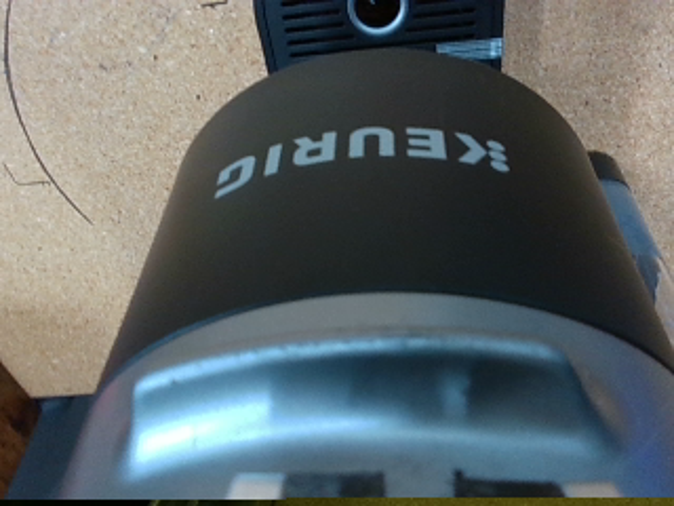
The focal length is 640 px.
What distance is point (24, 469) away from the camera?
551mm

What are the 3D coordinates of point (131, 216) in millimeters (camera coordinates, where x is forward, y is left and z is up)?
(440, 147, 24)

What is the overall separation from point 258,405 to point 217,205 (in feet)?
0.165

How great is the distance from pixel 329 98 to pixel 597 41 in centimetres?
26.7

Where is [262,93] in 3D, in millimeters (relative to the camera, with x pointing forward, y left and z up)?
(145, 19, 36)

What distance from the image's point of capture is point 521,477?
73 mm

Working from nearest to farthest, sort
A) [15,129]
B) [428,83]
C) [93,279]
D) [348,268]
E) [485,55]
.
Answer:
[348,268], [428,83], [485,55], [15,129], [93,279]

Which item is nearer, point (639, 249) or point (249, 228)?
point (249, 228)

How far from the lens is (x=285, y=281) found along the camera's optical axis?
0.309ft

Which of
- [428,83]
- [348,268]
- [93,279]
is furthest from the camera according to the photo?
[93,279]

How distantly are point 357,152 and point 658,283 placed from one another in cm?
26.1

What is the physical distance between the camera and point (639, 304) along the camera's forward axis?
109mm

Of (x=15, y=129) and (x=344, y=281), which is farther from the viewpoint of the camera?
(x=15, y=129)

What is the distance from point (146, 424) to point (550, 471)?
50mm

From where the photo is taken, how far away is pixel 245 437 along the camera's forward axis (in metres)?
0.077

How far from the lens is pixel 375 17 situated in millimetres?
314

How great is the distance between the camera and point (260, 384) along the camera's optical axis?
8.0 centimetres

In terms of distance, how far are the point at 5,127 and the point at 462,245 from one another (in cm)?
38.0

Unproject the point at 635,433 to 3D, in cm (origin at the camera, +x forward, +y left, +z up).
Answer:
(8.2, -3.6, -2.3)

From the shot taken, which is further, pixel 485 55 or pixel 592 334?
pixel 485 55

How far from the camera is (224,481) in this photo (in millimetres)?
75

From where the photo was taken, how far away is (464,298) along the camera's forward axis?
0.089 metres

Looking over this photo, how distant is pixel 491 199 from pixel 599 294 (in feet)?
0.076
